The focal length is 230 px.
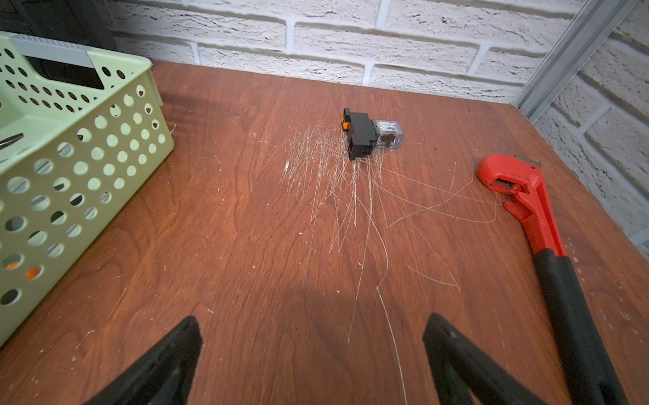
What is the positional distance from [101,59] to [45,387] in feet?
0.756

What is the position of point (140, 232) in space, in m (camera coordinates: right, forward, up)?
(-0.146, 0.189, -0.025)

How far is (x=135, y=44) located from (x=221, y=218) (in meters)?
0.425

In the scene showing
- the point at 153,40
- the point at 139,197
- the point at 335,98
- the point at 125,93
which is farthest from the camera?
the point at 153,40

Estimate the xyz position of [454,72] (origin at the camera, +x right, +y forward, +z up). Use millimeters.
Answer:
(241, 395, 208)

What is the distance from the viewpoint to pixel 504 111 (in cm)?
35.4

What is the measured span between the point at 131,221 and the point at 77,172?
5.4 centimetres

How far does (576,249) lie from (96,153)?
40.5 cm

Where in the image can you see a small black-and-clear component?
[365, 135]

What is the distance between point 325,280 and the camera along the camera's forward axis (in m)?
0.174

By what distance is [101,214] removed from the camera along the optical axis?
17.8cm

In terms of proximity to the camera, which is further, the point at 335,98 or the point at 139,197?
the point at 335,98

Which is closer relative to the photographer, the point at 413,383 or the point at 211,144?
the point at 413,383

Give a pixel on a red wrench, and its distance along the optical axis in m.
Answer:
[534,217], 0.209 m

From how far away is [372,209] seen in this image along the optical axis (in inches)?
8.56

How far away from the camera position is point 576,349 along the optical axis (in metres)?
0.148

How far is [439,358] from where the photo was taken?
0.086 meters

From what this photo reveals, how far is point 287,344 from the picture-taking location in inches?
5.80

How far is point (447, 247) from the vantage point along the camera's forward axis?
19.8cm
